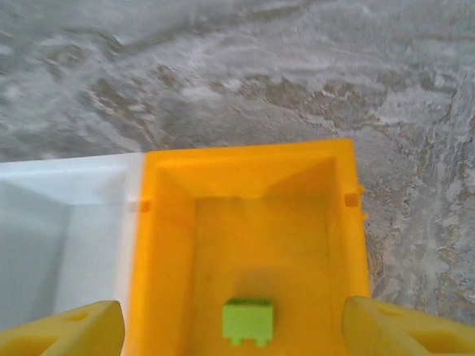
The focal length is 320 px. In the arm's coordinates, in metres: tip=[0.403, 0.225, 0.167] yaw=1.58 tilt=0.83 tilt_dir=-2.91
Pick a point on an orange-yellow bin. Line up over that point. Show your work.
Orange-yellow bin: at (351, 227)
Where the gripper would land: (275, 312)
Gap right in the image ≈ 0.045 m
Gap up in the image ≈ 0.039 m
Image right, in the arm's axes = (cos(yaw), sin(yaw)) = (cos(1.58), sin(1.58)) = (-0.009, 1.000)
Image up, in the arm's axes = (-sin(yaw), cos(yaw)) = (-1.000, -0.009)
Move = gap right · image right + gap up · image up = 0.045 · (-0.009, 1.000) + 0.039 · (-1.000, -0.009) = (-0.039, 0.045) m
Target = tip + move = (0.403, 0.225) + (-0.039, 0.045) = (0.364, 0.270) m
Distance to move = √((-0.039)² + 0.045²) = 0.060 m
Lined up already (within 0.02 m)? 0.060 ≥ 0.02, so no
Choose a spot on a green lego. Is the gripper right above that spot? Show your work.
Green lego: at (248, 321)
Where the gripper would land: (275, 312)
Gap right in the image ≈ -0.016 m
Gap up in the image ≈ -0.005 m
Image right, in the arm's axes = (cos(yaw), sin(yaw)) = (cos(1.58), sin(1.58)) = (-0.009, 1.000)
Image up, in the arm's axes = (-sin(yaw), cos(yaw)) = (-1.000, -0.009)
Move = gap right · image right + gap up · image up = -0.016 · (-0.009, 1.000) + (-0.005) · (-1.000, -0.009) = (0.005, -0.016) m
Target = tip + move = (0.403, 0.225) + (0.005, -0.016) = (0.408, 0.209) m
Distance to move = √(0.005² + (-0.016)²) = 0.017 m
Lined up (within 0.02 m)? 0.017 < 0.02, so yes
